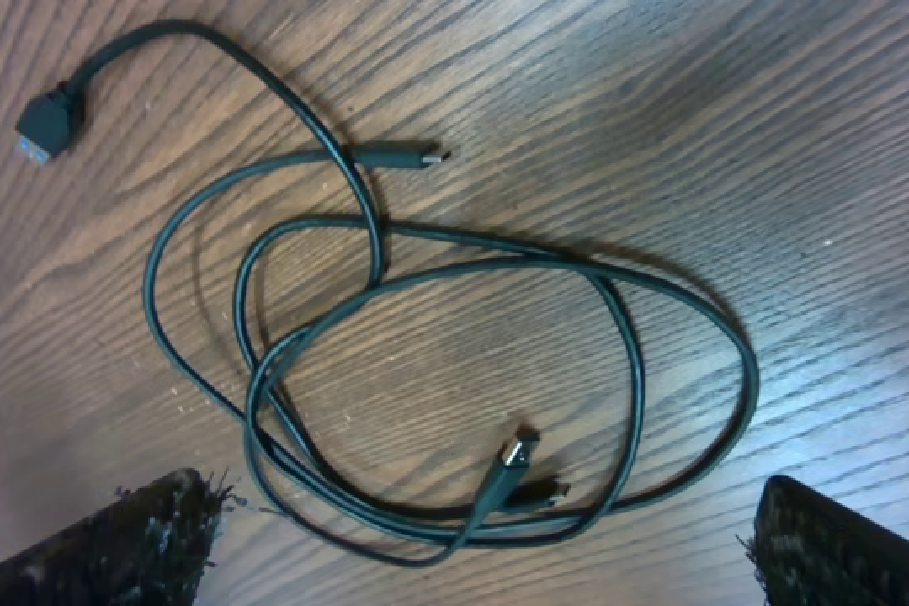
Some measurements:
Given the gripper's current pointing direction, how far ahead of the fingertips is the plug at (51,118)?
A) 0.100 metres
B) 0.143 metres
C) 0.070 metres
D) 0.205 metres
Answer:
B)
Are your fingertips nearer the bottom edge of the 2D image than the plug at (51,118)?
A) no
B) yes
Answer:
B)
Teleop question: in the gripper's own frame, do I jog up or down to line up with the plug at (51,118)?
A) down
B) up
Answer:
B)
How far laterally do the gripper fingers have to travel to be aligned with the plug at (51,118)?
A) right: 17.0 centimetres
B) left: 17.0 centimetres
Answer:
B)
